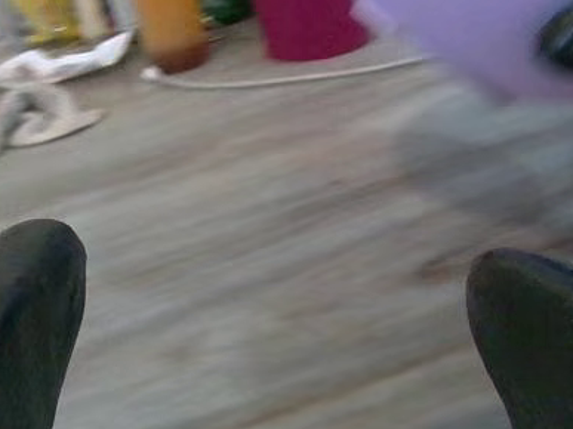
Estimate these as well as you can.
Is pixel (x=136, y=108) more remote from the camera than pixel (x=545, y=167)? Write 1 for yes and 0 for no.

1

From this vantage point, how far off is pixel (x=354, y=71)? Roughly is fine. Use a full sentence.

The distance from the camera to pixel (x=354, y=71) is 410 mm.

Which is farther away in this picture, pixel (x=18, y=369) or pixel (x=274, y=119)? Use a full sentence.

In this photo, of pixel (x=18, y=369) and pixel (x=274, y=119), the more distant one is pixel (x=274, y=119).

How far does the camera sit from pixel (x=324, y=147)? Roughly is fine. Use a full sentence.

Relative to the camera, pixel (x=324, y=147) sits at a depth of 319 mm.

